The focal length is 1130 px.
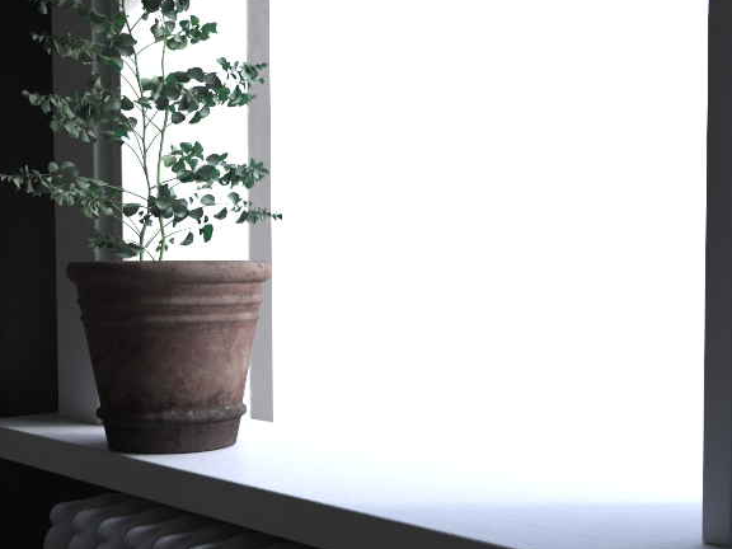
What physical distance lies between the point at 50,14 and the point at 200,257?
75cm

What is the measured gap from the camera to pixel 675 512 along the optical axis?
150 cm

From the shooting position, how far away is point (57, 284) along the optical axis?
2504 millimetres

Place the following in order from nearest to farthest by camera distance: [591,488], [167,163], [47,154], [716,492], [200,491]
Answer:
[716,492] < [591,488] < [200,491] < [167,163] < [47,154]

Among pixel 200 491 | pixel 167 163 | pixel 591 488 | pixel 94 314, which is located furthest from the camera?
pixel 167 163

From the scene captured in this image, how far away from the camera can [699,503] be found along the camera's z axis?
1.55 m

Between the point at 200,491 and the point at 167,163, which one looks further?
the point at 167,163

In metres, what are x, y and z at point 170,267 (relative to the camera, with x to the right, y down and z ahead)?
(-0.33, -0.01, 1.93)

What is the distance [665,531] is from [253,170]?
38.6 inches

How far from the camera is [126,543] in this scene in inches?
71.9

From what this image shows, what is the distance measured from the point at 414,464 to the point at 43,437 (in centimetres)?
79

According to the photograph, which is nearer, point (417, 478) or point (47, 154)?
point (417, 478)

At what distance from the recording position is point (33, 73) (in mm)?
2882

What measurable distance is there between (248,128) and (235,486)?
115 centimetres

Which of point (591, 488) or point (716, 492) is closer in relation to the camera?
point (716, 492)

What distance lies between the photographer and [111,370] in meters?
2.00

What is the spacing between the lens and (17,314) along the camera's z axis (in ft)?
9.77

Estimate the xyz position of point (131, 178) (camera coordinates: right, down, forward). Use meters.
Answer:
(-0.49, -0.20, 2.36)

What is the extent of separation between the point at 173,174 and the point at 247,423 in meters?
0.59

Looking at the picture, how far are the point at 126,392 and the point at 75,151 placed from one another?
67 cm

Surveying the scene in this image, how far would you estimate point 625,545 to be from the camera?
132 cm

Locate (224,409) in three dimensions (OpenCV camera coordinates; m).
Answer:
(-0.26, 0.25, 2.04)

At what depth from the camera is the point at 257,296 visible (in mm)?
2082
